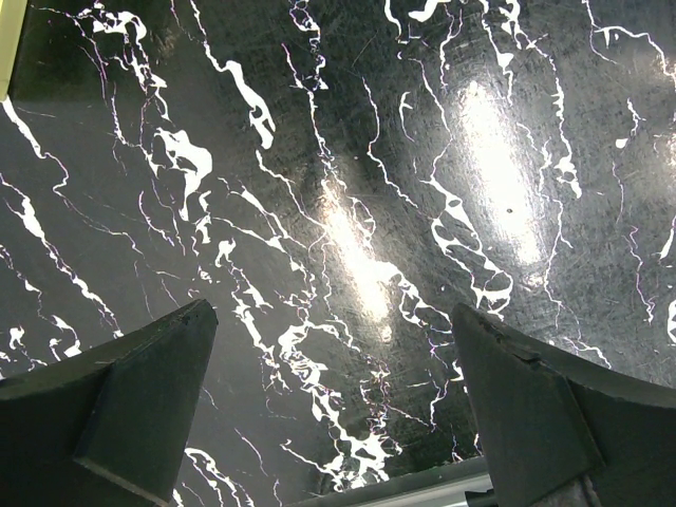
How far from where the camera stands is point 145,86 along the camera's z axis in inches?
9.57

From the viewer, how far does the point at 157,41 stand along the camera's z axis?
234 mm

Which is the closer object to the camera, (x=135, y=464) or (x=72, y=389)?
(x=72, y=389)

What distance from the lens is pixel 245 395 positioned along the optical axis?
1.042ft

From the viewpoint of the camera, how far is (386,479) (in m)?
0.336

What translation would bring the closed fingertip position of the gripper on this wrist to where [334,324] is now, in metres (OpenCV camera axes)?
(-0.002, 0.028, 0.140)

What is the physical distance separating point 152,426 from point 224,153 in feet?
0.616

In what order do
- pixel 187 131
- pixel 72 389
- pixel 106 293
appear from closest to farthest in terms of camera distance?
pixel 72 389 → pixel 187 131 → pixel 106 293

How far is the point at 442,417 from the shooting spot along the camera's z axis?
0.309m

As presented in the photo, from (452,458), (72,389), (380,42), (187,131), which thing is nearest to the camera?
(72,389)

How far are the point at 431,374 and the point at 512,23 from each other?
22.5 centimetres

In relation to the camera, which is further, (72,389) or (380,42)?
(380,42)

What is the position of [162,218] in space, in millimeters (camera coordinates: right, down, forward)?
(-117, -26, 272)

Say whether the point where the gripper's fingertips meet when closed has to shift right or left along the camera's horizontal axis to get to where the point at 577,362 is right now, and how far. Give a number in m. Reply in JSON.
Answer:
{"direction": "right", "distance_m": 0.056}

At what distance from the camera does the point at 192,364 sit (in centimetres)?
12.7

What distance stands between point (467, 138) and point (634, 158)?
9.6 cm

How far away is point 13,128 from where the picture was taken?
259 mm

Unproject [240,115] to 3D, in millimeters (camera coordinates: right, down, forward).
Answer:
(-59, -84, 245)

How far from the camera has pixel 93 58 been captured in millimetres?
240

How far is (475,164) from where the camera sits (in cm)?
24.3

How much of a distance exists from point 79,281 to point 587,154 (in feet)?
1.130

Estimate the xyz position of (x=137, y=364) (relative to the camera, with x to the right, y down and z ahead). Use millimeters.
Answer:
(-45, 24, 92)

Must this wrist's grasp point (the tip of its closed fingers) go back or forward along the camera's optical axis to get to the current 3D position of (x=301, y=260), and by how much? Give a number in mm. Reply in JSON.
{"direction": "forward", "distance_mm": 125}

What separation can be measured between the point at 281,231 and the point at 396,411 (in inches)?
6.36

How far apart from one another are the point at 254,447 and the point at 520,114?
31.0cm

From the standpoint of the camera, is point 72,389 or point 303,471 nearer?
point 72,389

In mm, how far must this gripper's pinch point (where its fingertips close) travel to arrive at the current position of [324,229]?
122
